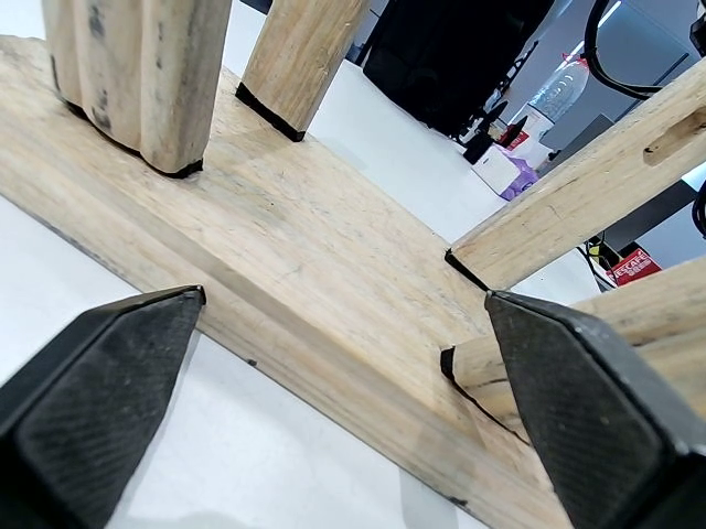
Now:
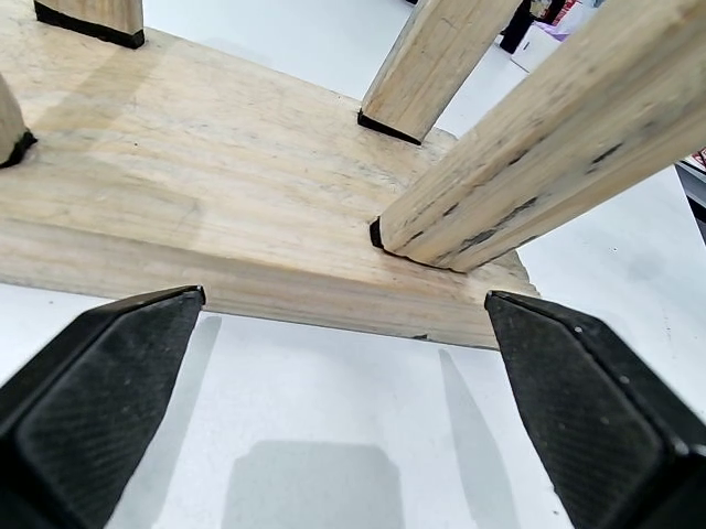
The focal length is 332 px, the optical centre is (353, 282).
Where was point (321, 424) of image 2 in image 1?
[355, 508]
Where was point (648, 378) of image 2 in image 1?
on the gripper
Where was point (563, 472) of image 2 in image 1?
on the gripper
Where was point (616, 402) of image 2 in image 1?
on the gripper
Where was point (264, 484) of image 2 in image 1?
out of view
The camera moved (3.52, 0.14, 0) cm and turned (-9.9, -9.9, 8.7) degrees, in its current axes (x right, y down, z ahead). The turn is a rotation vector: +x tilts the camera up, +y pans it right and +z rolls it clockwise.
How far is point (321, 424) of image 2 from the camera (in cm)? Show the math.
In image 1: (355, 508)
Lens distortion: small
Without the rotation = (355, 508) rotated by (9.9, 9.9, -8.7) degrees = (438, 430)
Parallax in x = 438 − 321 = 117 px
Pixels from centre = 438 − 353 = 85 px
Depth = (focal length × move right − pixels from centre × move ahead) ÷ parallax = (332 × 3.52 − 85 × 0) ÷ 117 = (1168.64 − 0) ÷ 117 = 1168.64 ÷ 117 = 10.0 cm
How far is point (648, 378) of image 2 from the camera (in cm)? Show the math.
In image 1: it moves with the camera, so can't triangulate
Depth by eye ≈ 5.3 cm
